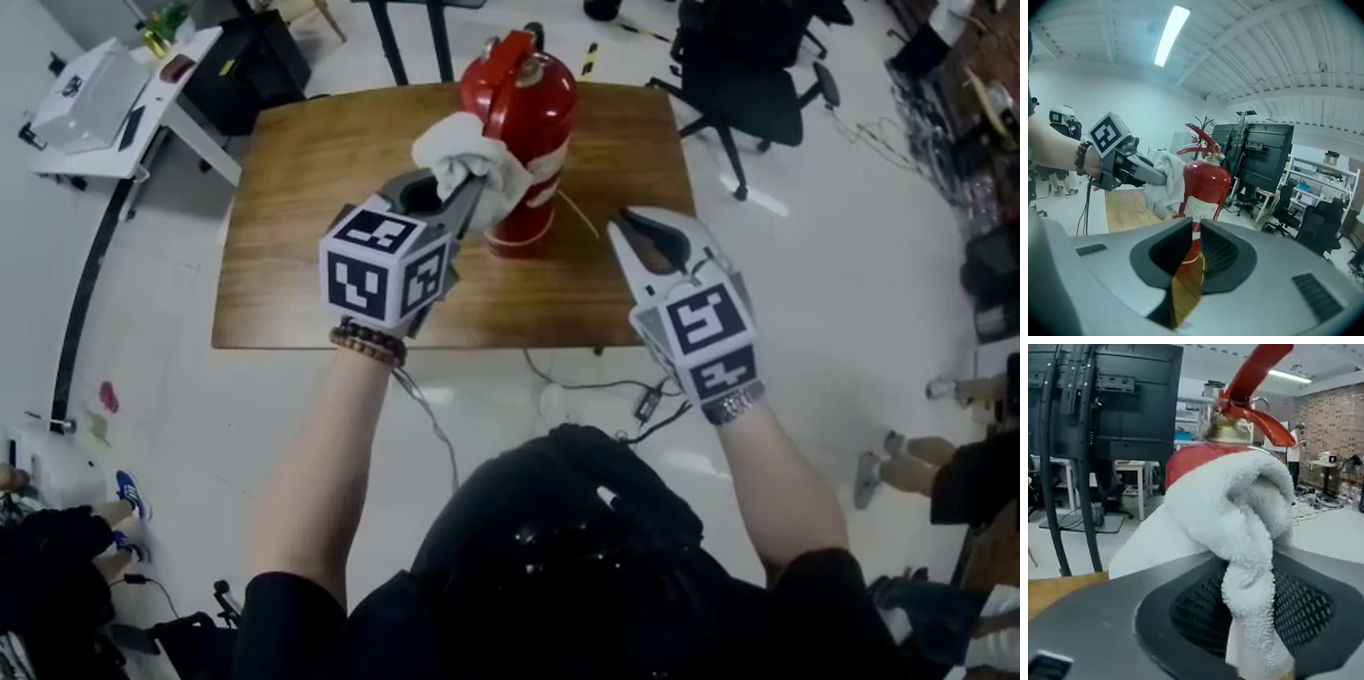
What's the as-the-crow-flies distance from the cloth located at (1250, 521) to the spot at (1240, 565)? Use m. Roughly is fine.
0.02 m
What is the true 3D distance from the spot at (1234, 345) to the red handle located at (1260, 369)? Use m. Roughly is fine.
3.49 m
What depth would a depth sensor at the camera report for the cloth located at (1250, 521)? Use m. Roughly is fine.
0.09 m
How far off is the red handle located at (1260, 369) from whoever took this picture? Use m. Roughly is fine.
0.10 m
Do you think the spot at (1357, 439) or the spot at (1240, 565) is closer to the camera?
the spot at (1240, 565)
